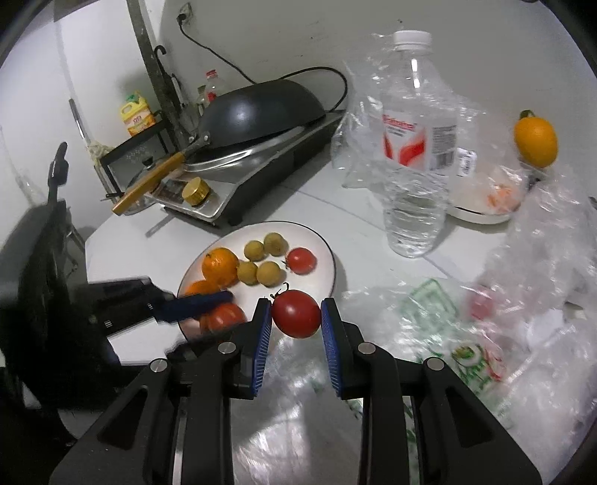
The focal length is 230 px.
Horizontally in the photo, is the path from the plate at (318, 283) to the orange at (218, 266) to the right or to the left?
left
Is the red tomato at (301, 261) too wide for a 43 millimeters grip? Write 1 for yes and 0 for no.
0
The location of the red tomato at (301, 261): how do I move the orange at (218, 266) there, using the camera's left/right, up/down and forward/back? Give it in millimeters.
89 to the right, 7 up, 3 back
